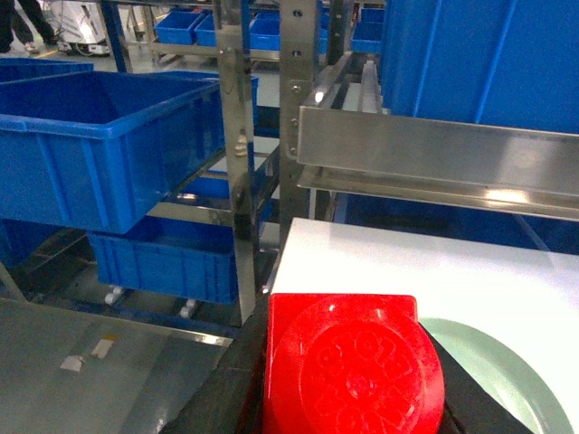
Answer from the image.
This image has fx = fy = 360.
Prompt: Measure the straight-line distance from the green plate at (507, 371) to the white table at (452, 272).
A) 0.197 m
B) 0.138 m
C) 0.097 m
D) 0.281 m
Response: B)

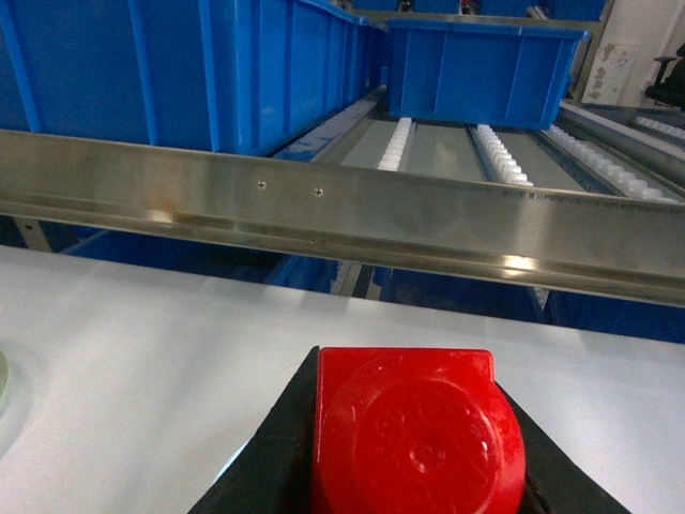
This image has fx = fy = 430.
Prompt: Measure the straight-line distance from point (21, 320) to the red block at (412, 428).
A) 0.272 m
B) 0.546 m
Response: B)

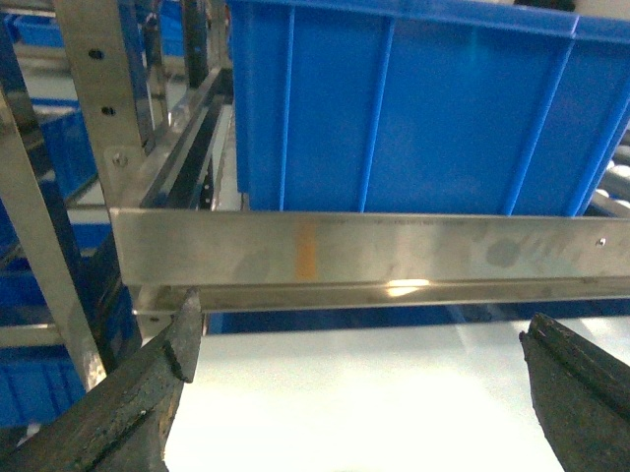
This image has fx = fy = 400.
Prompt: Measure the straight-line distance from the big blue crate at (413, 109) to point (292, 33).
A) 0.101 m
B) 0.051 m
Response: A)

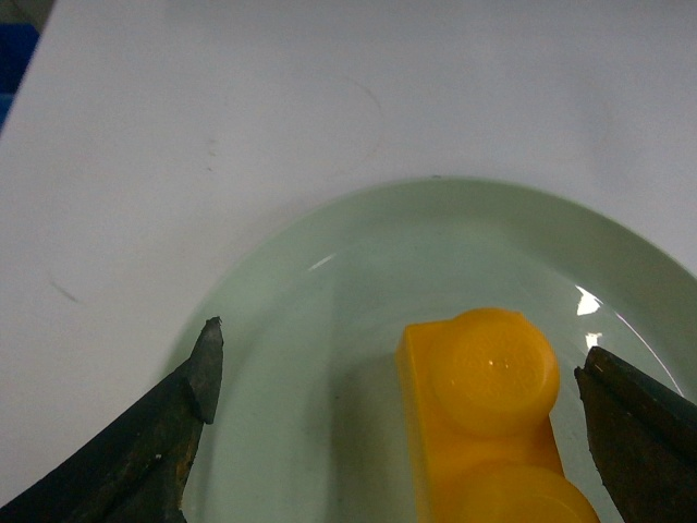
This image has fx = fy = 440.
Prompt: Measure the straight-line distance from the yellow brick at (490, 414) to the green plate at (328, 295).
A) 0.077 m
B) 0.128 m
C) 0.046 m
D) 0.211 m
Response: A)

